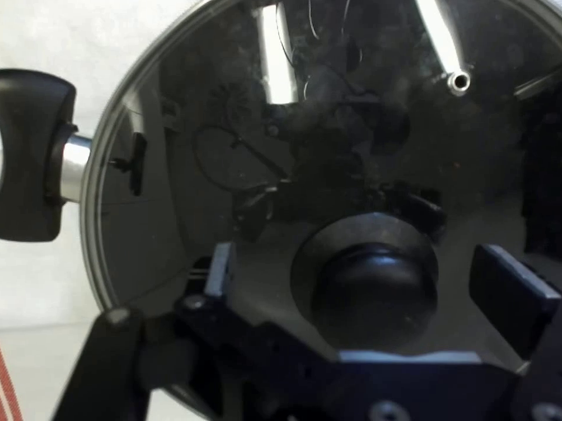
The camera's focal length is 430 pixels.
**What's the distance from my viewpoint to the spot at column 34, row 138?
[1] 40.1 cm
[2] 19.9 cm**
2

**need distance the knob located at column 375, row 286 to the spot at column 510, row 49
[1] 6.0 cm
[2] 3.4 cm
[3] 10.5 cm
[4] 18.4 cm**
3

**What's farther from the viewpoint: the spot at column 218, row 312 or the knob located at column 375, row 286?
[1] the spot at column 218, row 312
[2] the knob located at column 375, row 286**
2

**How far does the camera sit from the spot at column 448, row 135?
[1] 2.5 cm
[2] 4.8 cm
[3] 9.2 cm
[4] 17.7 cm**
4

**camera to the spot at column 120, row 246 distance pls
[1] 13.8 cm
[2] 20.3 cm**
2

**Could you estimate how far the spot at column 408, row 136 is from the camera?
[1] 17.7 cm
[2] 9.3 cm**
1

